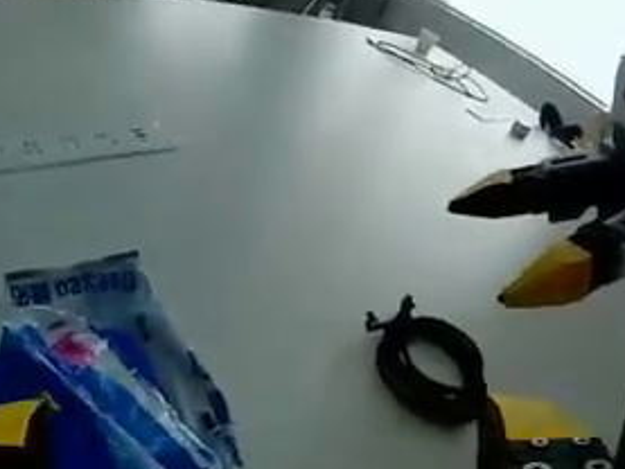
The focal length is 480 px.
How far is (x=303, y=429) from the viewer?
0.305 meters

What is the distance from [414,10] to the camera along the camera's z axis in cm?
239.5

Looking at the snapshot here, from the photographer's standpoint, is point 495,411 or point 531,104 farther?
point 531,104

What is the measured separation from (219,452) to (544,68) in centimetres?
232.2

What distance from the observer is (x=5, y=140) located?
394 millimetres

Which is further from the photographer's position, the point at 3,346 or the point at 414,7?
the point at 414,7

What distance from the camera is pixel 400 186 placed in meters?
0.650

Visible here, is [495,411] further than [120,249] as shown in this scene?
No

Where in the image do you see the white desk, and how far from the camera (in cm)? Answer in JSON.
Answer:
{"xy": [276, 181], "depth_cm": 53.2}

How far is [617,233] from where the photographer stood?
19.0 cm

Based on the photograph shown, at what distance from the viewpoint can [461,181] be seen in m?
0.761

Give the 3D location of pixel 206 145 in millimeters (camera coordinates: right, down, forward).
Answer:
(-122, -103, 533)

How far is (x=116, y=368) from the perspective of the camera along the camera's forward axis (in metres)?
0.263

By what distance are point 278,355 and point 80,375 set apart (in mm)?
151

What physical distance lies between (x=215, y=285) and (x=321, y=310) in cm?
9.3

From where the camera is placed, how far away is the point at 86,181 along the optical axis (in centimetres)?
40.4

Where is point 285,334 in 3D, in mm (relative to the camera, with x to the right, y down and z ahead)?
(-20, 79, 366)

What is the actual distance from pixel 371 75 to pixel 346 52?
13.5 centimetres
